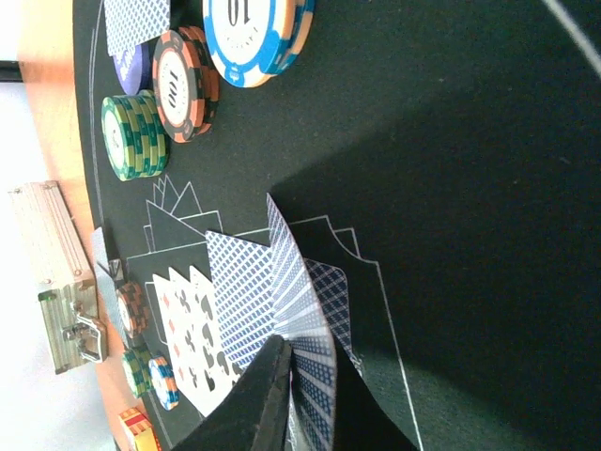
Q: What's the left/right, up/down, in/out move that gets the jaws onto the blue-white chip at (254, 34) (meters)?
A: Left by 0.014 meters; up by 0.075 meters; forward by 0.034 meters.
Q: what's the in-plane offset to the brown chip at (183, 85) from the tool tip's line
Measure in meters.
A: Left by 0.044 meters; up by 0.060 meters.
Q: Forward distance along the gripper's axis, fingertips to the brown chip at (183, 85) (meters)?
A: 0.067 meters.
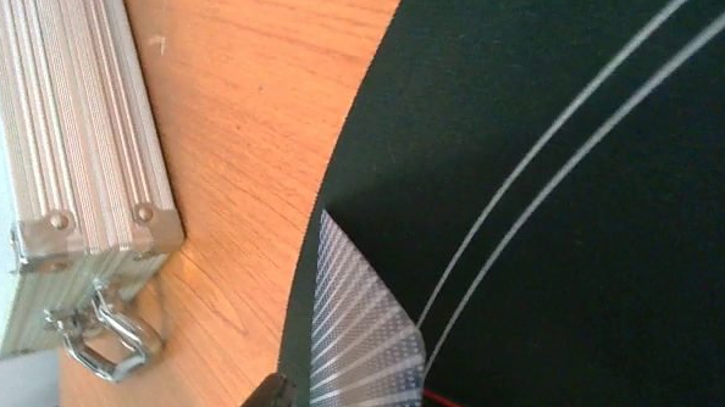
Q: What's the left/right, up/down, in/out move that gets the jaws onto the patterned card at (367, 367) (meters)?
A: Right by 0.005 meters; up by 0.004 meters; forward by 0.005 meters.
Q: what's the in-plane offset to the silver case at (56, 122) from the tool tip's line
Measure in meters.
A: Left by 0.120 meters; up by 0.027 meters.
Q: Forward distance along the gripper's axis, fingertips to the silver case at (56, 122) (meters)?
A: 0.124 meters.
